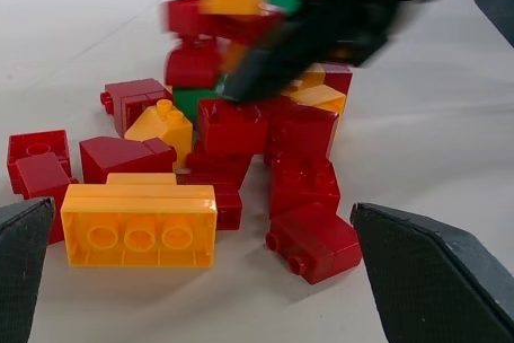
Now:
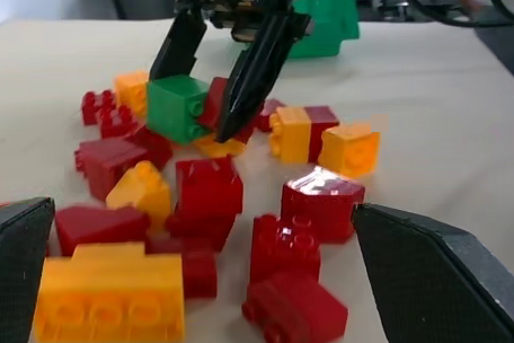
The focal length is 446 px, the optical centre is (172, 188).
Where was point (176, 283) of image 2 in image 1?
[209, 209]
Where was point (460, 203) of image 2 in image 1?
[465, 154]
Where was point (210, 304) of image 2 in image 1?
[232, 235]
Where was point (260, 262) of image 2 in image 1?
[282, 197]
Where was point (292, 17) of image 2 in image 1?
moved
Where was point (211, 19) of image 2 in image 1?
moved
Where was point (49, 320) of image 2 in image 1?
[80, 244]
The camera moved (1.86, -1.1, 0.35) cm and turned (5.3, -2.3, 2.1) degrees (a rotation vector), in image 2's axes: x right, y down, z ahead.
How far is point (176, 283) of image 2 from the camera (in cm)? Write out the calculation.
In image 1: (209, 209)
Lens distortion: small
Corrected for the turn = (209, 209) rotated by (-5.3, 2.3, -2.1) degrees = (229, 249)
Shift in x = 229 - 176 = 53 px
Pixels from centre = 229 - 172 = 57 px
Depth = (focal length * move right - pixels from centre * move ahead) / shift = (446 * 1.86 - 57 * 0.35) / 53 = (829.56 - 19.95) / 53 = 809.61 / 53 = 15.3 cm
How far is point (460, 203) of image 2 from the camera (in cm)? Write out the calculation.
In image 1: (465, 154)
Lens distortion: too large to triangulate
Estimated depth: about 23.9 cm
